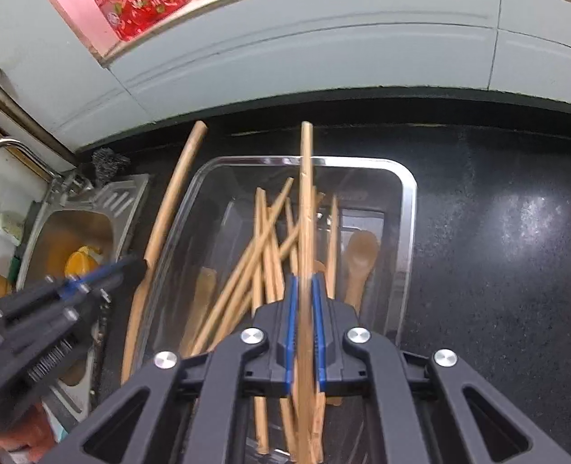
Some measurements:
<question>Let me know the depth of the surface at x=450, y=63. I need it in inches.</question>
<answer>Around 8 inches</answer>
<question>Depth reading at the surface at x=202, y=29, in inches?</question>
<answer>Around 8 inches</answer>
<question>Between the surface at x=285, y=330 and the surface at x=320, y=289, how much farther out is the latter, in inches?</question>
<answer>Around 1 inch</answer>
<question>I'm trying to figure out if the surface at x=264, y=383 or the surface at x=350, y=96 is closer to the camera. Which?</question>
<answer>The surface at x=264, y=383</answer>
